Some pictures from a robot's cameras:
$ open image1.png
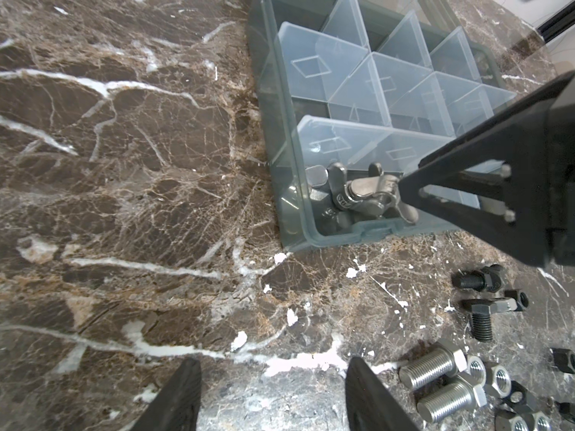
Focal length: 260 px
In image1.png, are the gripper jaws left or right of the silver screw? Left.
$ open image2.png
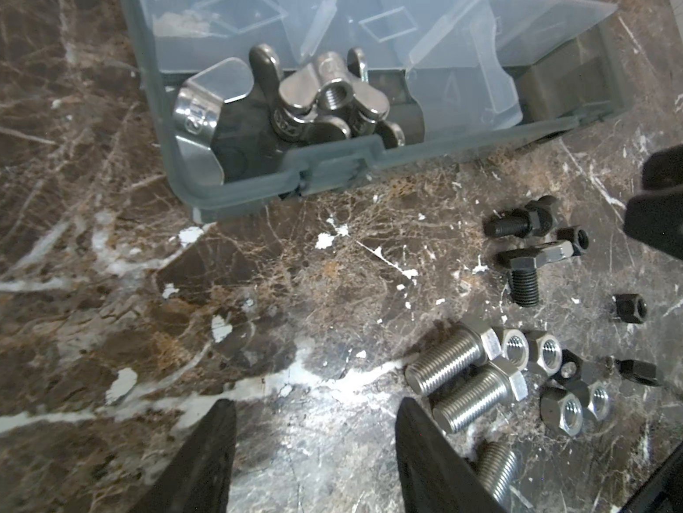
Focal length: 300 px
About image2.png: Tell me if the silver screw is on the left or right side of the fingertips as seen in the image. Right.
